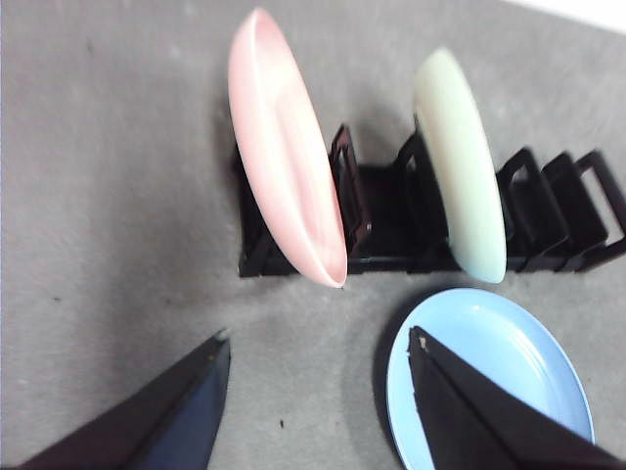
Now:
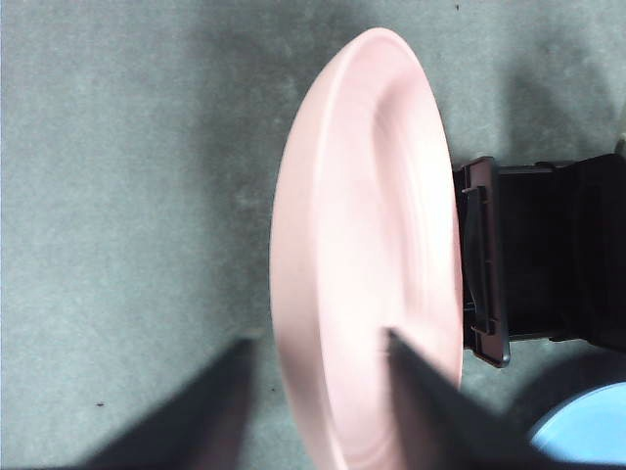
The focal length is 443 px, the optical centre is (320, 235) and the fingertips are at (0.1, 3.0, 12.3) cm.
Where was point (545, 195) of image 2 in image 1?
[388, 182]
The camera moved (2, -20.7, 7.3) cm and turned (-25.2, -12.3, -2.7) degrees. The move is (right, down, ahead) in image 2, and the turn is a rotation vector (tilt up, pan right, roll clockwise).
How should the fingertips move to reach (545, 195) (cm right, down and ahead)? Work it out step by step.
In image 1: (388, 182)
Lens distortion: small
Without the rotation = (388, 182) rotated by (25.2, 12.3, 2.7) degrees = (522, -48)
Shift in y = -48 - 195 = -243 px
Pixels from centre = -48 - 235 = -283 px
Depth = (focal length × move down - pixels from centre × move ahead) / shift = (443 × (-20.7) - (-283) × 7.3) / (-243) = (-9170.1 - (-2065.9)) / (-243) = -7104.2 / (-243) = 29.2 cm
Right of the camera = (x - centre x) × depth / focal length = (545 - 320) × 29.2 / 443 = 14.8 cm
Down from the camera = (y - centre y) × depth / focal length = (195 - 235) × 29.2 / 443 = -2.6 cm
From the fingertips = (right, down, depth) - fingertips = (14.8, -2.6, 29.2) - (0.1, 3.0, 12.3) = (14.7, -5.6, 16.9) cm
Between the fingers? no
